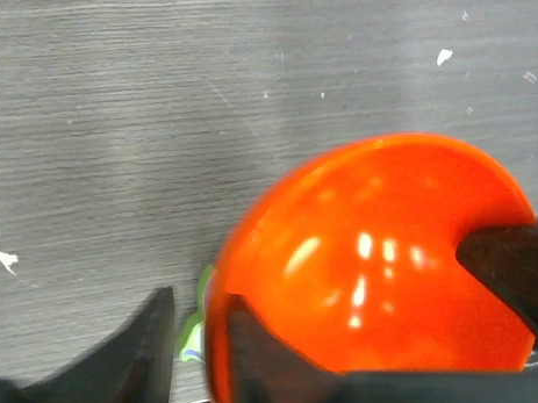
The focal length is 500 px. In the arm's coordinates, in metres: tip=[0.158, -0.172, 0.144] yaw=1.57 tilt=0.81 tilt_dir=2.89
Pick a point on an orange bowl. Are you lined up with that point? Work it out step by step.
Orange bowl: at (351, 279)
Spot straight below the gripper: (140, 254)
Gap right in the image ≈ 0.063 m
Gap up in the image ≈ 0.002 m
Image right, in the arm's axes = (cos(yaw), sin(yaw)) = (cos(1.57), sin(1.57)) = (0.001, 1.000)
Image up, in the arm's axes = (-sin(yaw), cos(yaw)) = (-1.000, 0.001)
Move = gap right · image right + gap up · image up = 0.063 · (0.001, 1.000) + 0.002 · (-1.000, 0.001) = (-0.002, 0.063) m
Goal = tip + move = (0.158, -0.172) + (-0.002, 0.063) = (0.156, -0.109) m
Distance to move = √((-0.002)² + 0.063²) = 0.063 m
Lined up (within 0.02 m)? 0.063 ≥ 0.02, so no
